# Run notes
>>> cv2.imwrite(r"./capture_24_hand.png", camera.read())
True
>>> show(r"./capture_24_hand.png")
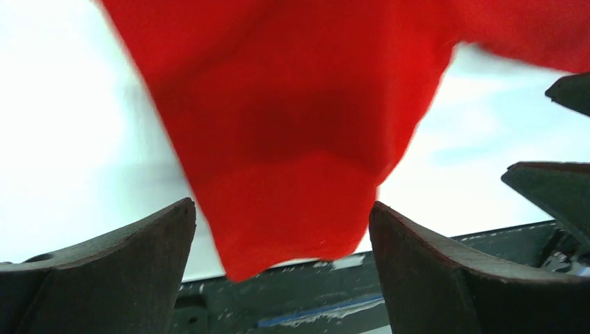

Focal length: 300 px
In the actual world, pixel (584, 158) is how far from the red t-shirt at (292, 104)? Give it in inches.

12.6 in

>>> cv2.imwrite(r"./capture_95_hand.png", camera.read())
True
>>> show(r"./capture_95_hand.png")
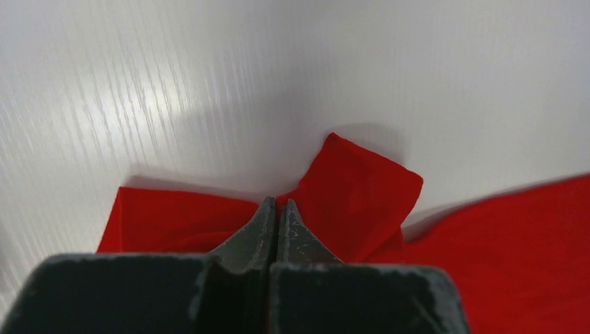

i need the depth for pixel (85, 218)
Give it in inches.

6.0 in

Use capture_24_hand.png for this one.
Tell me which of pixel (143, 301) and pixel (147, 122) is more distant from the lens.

pixel (147, 122)

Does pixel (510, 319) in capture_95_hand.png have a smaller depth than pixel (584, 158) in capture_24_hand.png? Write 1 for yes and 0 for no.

1

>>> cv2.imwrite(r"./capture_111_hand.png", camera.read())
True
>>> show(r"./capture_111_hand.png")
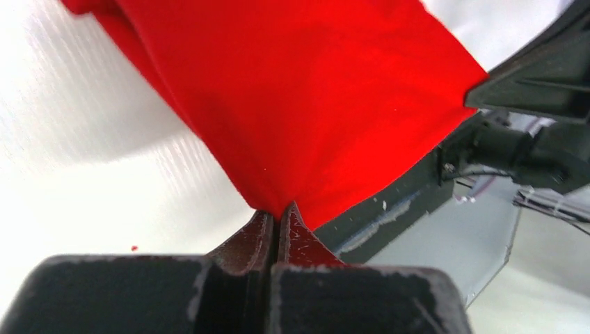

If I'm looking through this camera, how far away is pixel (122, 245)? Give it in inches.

8.1 in

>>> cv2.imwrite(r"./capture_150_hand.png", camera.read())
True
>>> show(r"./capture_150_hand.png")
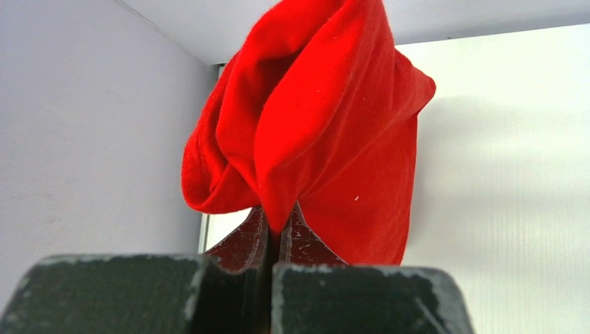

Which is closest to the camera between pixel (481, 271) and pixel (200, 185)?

pixel (200, 185)

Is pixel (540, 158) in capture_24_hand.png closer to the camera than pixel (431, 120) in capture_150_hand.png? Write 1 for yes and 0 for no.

1

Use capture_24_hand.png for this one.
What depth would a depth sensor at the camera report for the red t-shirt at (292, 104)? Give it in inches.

6.4 in

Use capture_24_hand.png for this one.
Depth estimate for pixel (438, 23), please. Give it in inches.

6.6 in

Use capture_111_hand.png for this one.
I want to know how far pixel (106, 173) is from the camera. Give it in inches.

7.3 in

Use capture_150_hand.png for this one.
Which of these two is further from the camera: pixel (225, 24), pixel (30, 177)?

pixel (225, 24)

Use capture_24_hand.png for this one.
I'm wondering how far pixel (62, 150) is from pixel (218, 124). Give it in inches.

2.8 in

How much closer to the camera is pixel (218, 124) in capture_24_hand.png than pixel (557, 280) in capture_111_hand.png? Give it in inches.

31.3 in

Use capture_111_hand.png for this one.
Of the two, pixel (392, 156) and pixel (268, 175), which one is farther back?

pixel (392, 156)

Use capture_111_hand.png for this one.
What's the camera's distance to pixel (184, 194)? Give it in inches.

8.7 in

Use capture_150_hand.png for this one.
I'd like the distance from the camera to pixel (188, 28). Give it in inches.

16.4 in

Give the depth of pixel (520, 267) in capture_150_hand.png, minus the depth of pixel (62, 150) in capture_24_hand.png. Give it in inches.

6.7 in

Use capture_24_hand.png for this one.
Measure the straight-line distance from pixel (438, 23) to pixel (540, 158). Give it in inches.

7.6 in

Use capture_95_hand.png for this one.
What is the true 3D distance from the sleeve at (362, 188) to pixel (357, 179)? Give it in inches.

0.2 in

